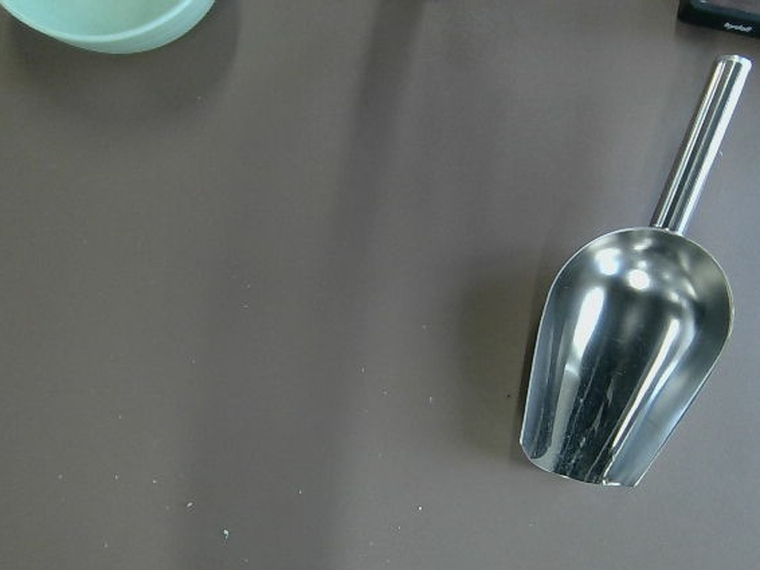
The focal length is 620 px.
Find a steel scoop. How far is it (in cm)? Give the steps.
Pixel: (631, 356)
Edges: (600, 236), (733, 321)
Span in pixels = √((733 - 600)² + (321 - 236)²) = 158 px
Physical span ≈ 8.1 cm
Distance from the camera = focal length × physical span / span in pixels = 620 × 8.1 / 158 = 31.8 cm
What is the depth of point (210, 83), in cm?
36.7
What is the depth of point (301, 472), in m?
0.361
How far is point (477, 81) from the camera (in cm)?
36.6
